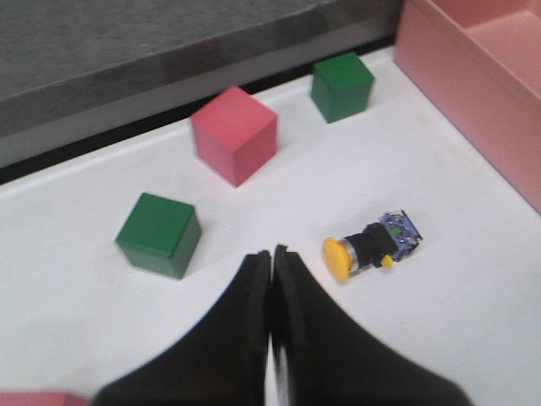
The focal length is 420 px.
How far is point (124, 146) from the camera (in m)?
0.43
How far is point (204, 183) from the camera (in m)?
0.41
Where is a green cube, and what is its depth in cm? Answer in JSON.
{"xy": [161, 233], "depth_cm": 32.5}
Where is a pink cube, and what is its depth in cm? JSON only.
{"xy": [233, 127], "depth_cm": 36.7}
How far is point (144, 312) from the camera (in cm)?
34.1
